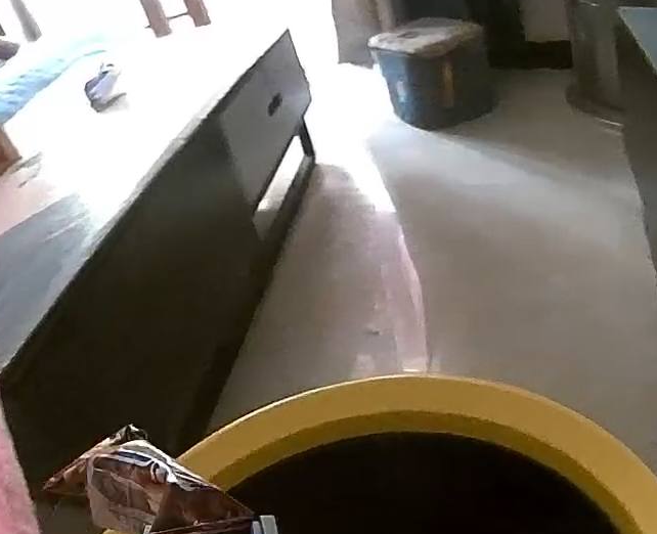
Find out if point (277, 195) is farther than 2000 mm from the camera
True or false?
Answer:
false
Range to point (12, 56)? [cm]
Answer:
The camera is 215.9 cm from point (12, 56).
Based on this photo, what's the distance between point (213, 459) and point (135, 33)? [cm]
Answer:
Just about 234.1 cm.
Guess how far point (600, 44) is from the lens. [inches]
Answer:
Its depth is about 59.5 in.
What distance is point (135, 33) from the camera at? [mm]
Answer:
2286 mm or so.
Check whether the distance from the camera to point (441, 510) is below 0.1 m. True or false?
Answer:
false
